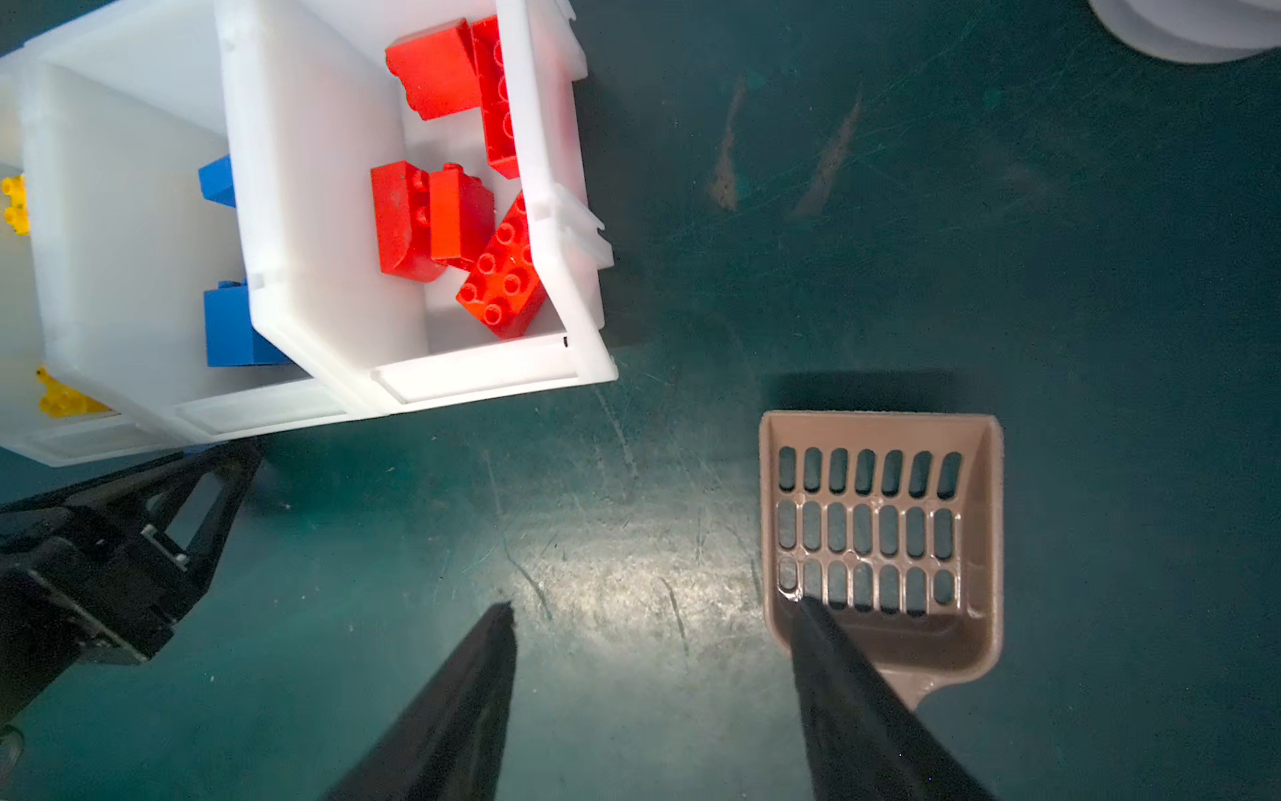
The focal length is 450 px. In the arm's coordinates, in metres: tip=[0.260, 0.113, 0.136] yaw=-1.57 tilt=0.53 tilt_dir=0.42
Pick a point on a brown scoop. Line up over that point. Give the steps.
Brown scoop: pixel (879, 527)
Going straight down, the gripper lands at: (698, 484)
Error right in the image ≈ 0.080 m
Error up in the image ≈ -0.014 m
Image right, in the arm's axes = (cos(yaw), sin(yaw)) = (cos(-1.57), sin(-1.57)) = (0.001, -1.000)
Image up, in the arm's axes = (-sin(yaw), cos(yaw)) = (1.000, 0.001)
Move = error right × image right + error up × image up = 0.080 × (0.001, -1.000) + (-0.014) × (1.000, 0.001) = (-0.014, -0.080) m
New position = tip + move = (0.260, 0.113) + (-0.014, -0.080) = (0.246, 0.033) m
Distance to move = √((-0.014)² + (-0.080)²) = 0.081 m
Lined up already (within 0.02 m)? 0.081 ≥ 0.02, so no
